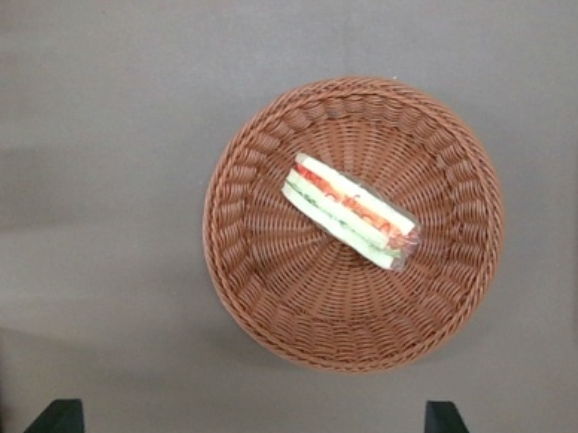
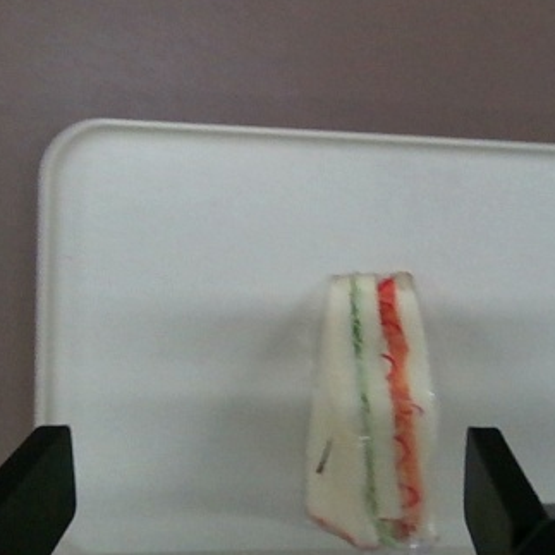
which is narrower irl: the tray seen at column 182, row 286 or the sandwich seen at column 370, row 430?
the sandwich
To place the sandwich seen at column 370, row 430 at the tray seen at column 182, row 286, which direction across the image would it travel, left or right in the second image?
left
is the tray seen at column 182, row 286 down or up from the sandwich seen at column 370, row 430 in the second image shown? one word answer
up
